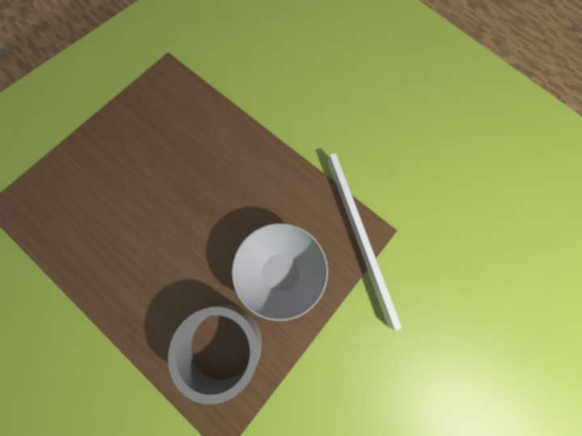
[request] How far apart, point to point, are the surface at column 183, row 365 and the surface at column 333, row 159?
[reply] 30.4 cm
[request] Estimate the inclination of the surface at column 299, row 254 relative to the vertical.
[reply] 46 degrees
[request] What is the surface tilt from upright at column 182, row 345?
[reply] 0 degrees
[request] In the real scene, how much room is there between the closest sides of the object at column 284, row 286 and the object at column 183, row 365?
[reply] 1.0 cm
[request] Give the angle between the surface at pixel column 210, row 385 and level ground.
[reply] 90 degrees
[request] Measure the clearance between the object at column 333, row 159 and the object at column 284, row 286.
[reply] 5.9 cm
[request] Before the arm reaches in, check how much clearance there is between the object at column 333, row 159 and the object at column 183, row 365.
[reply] 15.3 cm
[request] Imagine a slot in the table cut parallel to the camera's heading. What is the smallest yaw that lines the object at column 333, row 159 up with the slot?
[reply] 22 degrees
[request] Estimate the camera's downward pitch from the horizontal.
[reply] 76 degrees
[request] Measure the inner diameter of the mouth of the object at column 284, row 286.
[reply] 10.5 cm
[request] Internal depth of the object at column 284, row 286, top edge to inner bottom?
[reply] 4.2 cm
